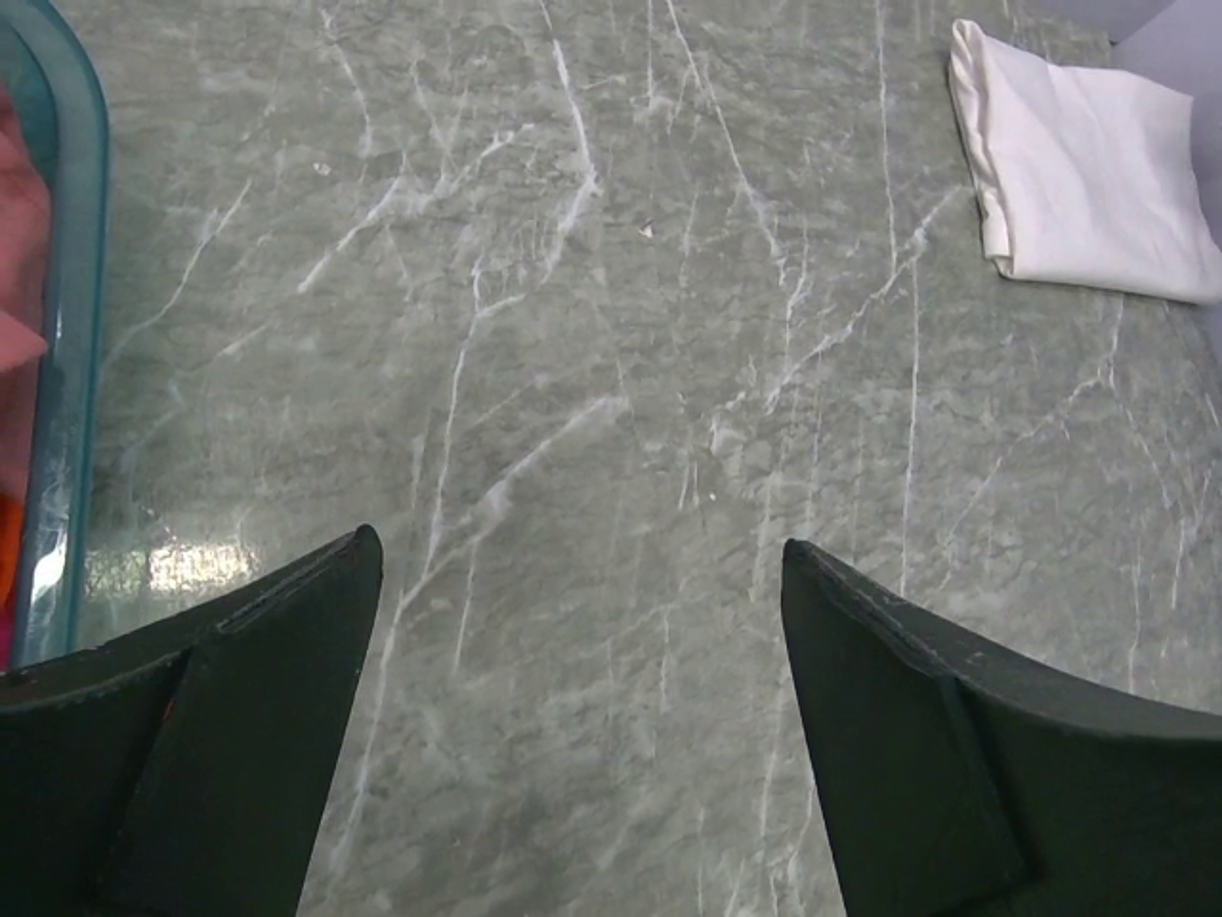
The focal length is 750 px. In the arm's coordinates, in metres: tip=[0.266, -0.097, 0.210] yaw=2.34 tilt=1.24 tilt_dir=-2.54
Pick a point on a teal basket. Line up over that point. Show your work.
Teal basket: pixel (48, 75)
Where the gripper would land: (395, 635)
Gap right in the image ≈ -0.143 m
Gap up in the image ≈ 0.162 m
Image right, in the arm's axes = (cos(yaw), sin(yaw)) = (cos(2.34), sin(2.34)) = (-0.696, 0.718)
Image up, in the arm's axes = (-sin(yaw), cos(yaw)) = (-0.718, -0.696)
Move = gap right × image right + gap up × image up = -0.143 × (-0.696, 0.718) + 0.162 × (-0.718, -0.696) = (-0.017, -0.215) m
Target = tip + move = (0.266, -0.097) + (-0.017, -0.215) = (0.249, -0.312) m
Length of the move = √((-0.017)² + (-0.215)²) = 0.216 m
Lined up already (within 0.02 m)? 0.216 ≥ 0.02, so no
